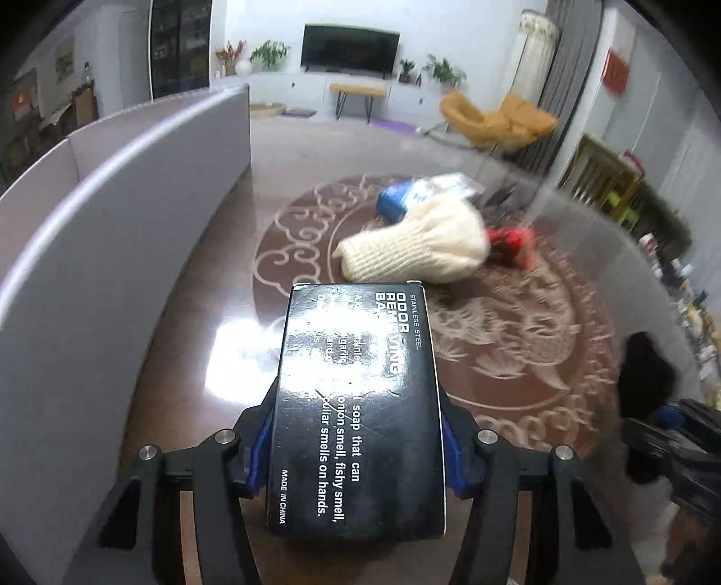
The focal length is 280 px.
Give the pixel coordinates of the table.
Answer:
(203,315)

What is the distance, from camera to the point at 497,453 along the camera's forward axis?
0.236ft

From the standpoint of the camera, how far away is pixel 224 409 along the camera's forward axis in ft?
0.435

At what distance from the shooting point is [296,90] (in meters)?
1.975

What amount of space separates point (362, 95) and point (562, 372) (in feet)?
8.802

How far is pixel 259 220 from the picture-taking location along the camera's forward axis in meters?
0.229

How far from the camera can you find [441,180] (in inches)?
11.22

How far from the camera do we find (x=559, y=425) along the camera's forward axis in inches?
5.87

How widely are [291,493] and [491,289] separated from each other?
0.213 metres

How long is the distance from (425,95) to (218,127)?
8.818ft

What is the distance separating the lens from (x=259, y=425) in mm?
93

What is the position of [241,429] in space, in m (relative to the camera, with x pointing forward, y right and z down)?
(0.089, -0.041, 0.044)

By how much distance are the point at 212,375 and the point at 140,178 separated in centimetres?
11.8

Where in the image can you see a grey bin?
(113,203)

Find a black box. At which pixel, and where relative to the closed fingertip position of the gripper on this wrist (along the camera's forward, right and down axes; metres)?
(358, 405), offset (-0.030, 0.002, 0.001)

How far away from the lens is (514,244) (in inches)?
9.00

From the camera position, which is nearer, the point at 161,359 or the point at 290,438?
the point at 290,438

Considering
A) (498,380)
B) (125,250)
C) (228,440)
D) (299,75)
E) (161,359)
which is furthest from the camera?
(299,75)

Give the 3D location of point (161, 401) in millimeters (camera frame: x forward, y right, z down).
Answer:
(127, -111, 53)
